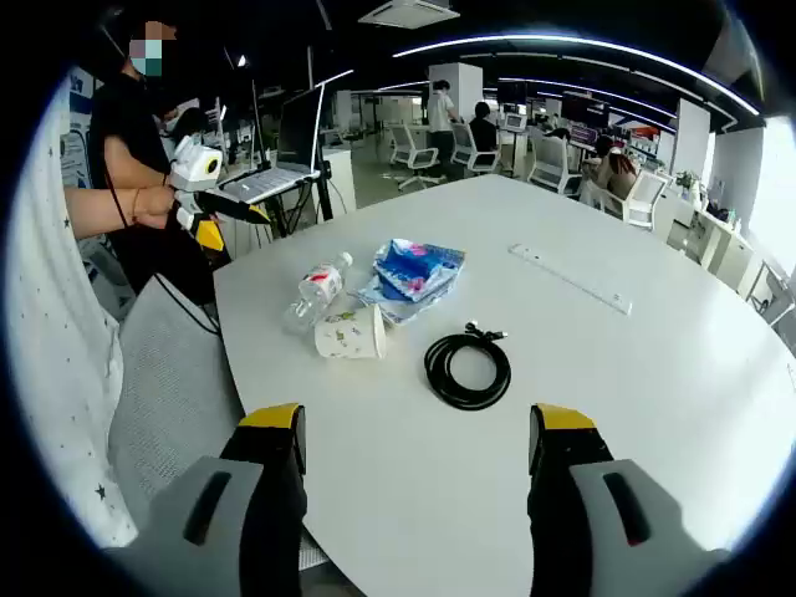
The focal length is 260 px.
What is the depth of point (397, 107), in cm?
451.3
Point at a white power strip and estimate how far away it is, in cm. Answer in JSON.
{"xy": [615, 299], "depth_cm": 40.9}
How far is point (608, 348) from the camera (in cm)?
32.2
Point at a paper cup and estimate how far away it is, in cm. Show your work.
Position in the image: (352, 335)
Endpoints: (350, 311), (350, 357)
Apparent size = 357 - 311 = 46 px
True size: about 5.7 cm
Distance = focal length * true size / apparent size = 260 * 5.7 / 46 = 32.2 cm
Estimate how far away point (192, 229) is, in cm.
26.1
